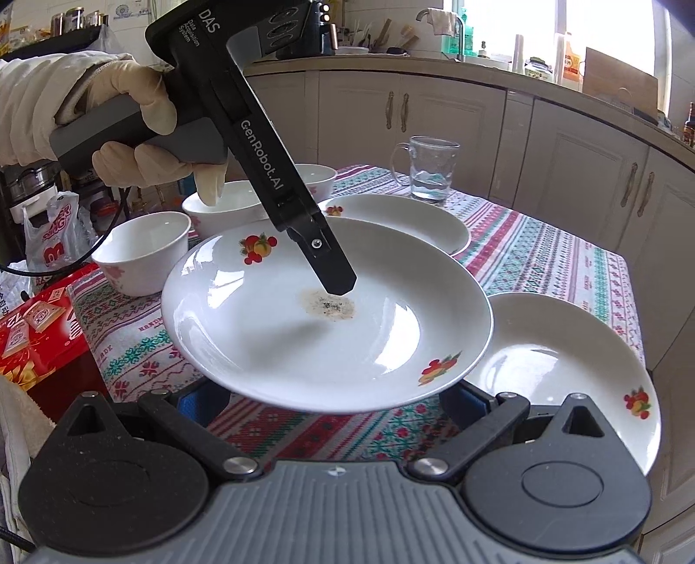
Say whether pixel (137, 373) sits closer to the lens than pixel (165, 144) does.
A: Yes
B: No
B
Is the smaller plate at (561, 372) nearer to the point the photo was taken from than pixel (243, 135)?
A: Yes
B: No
B
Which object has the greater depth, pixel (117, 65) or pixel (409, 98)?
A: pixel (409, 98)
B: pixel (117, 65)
A
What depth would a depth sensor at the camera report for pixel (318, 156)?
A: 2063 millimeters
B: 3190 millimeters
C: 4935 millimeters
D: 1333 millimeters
D
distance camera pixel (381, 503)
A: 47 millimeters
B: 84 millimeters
A
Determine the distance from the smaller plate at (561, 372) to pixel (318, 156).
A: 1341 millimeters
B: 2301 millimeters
A
